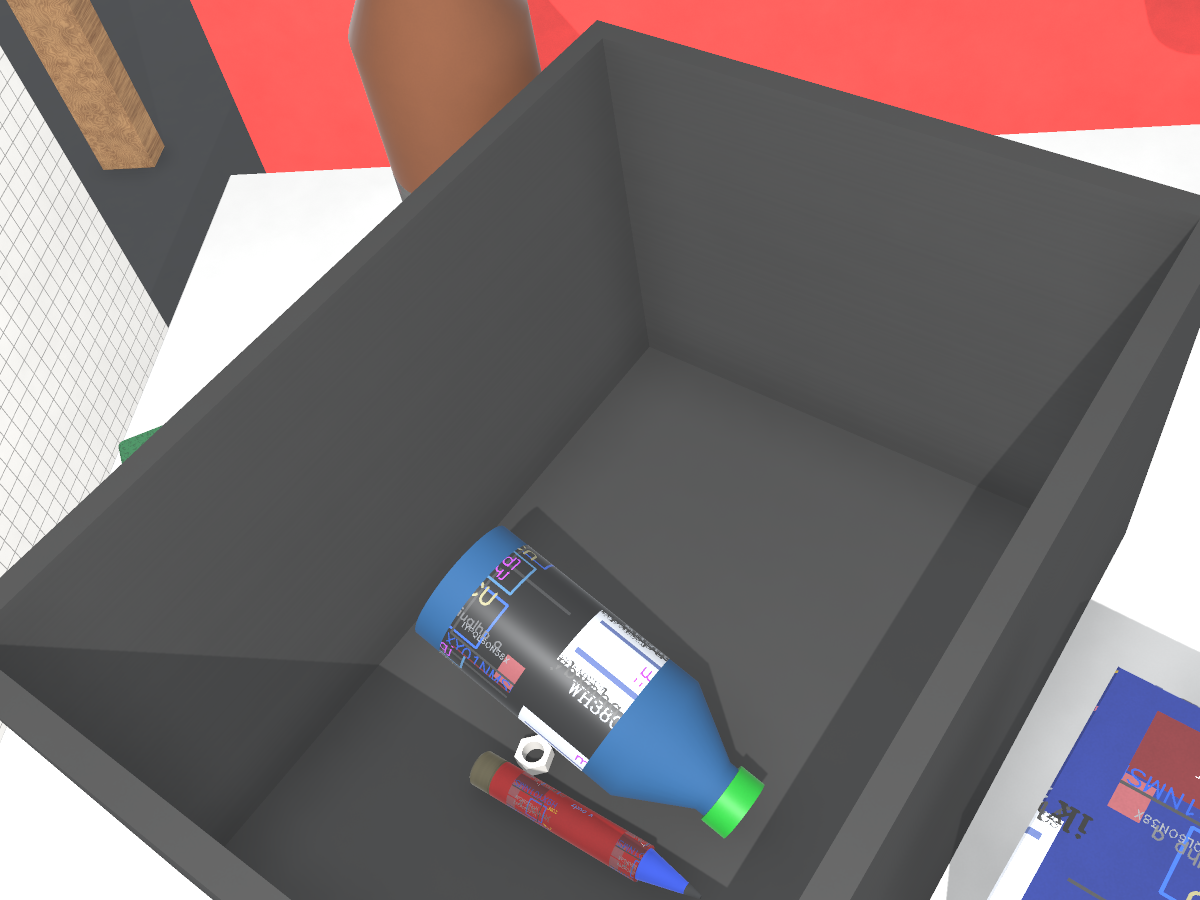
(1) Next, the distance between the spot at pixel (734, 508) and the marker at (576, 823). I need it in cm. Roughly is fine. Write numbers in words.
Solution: Twenty centimetres.
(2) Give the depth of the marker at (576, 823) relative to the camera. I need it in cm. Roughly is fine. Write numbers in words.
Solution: Fifty-six centimetres.
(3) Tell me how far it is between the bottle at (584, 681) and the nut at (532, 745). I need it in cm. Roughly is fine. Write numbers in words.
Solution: Eight centimetres.
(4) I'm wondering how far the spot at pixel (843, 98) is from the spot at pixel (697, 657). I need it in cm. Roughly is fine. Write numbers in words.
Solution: Twenty-eight centimetres.
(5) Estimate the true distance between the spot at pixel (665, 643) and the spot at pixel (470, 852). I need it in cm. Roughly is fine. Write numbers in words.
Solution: Fourteen centimetres.
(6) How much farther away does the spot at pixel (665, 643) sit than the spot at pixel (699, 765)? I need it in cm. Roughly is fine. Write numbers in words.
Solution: Nine centimetres.
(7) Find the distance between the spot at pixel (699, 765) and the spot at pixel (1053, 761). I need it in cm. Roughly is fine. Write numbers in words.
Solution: Seventeen centimetres.
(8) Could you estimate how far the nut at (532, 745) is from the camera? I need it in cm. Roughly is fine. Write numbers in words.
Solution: Sixty centimetres.
